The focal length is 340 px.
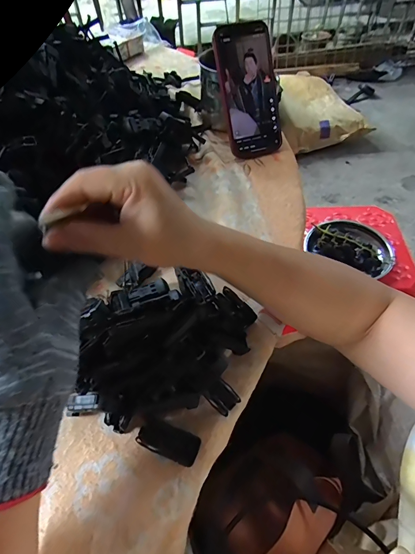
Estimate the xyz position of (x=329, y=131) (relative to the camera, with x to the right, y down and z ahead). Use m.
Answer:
(0.667, -0.793, 1.870)

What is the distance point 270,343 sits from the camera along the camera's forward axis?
317 mm

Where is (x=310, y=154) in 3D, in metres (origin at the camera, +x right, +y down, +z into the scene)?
(0.558, -0.661, 1.854)

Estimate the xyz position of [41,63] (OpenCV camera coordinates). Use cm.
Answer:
(-19.1, -24.5, 39.4)

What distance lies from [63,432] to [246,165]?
0.388m

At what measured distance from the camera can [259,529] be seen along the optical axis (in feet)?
1.403

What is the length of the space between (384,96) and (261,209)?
2519mm

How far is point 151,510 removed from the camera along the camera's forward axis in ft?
0.782

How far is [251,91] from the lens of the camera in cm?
46.8

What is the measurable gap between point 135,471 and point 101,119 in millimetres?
369

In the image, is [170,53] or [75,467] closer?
[75,467]

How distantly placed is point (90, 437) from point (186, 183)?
31.9cm

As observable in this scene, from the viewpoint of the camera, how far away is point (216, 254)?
0.256m

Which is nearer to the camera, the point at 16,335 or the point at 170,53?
the point at 16,335

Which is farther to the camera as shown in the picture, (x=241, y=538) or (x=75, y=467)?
(x=241, y=538)

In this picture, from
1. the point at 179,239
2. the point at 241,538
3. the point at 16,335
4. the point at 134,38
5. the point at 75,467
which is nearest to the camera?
the point at 16,335

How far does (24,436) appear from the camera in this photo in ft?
0.590

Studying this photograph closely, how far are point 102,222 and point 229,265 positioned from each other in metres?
0.098

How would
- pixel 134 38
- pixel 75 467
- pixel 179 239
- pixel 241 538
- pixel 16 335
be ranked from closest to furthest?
pixel 16 335, pixel 179 239, pixel 75 467, pixel 241 538, pixel 134 38

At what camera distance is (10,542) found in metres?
0.179

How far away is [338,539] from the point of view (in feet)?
1.365

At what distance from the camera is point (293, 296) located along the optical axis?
0.287 m

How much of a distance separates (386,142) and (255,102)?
6.436 ft
